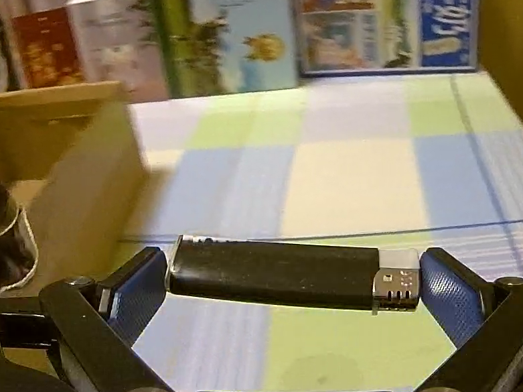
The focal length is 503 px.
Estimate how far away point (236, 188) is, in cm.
56.5
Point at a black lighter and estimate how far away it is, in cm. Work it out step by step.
Pixel: (287, 271)
Edge pixels: (293, 305), (297, 244)
Size in pixels = √((297 - 293)² + (305 - 244)²) = 61 px
Actual size ≈ 1.8 cm
Distance from the camera = focal length × actual size / size in pixels = 503 × 1.8 / 61 = 14.8 cm
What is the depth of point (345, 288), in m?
0.133
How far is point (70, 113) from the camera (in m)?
0.553
